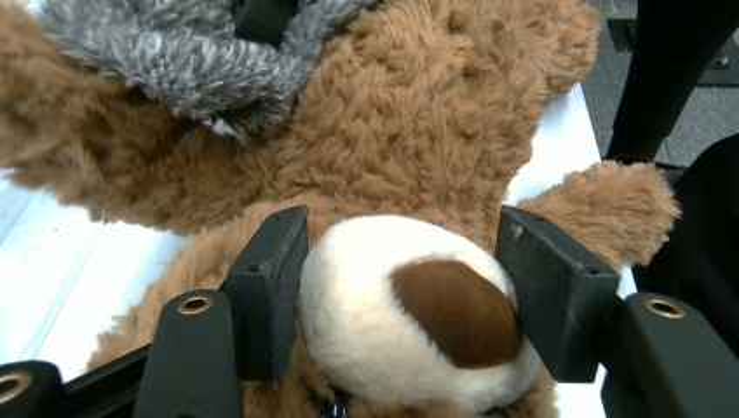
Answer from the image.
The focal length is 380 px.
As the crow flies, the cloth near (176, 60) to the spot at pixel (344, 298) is 0.083 m.
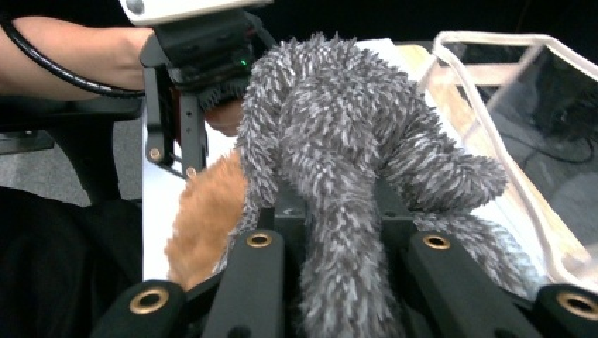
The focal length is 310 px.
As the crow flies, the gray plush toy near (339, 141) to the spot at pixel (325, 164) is 0.009 m.
